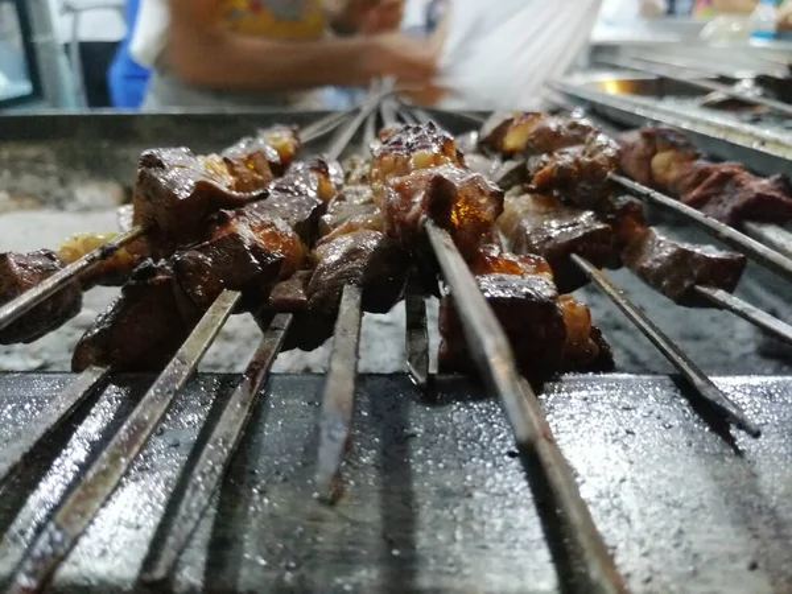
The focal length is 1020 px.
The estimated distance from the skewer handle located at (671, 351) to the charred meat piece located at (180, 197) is 0.146 meters.
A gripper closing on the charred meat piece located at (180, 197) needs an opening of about 0.029 meters.
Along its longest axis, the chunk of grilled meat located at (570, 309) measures 0.046 meters.
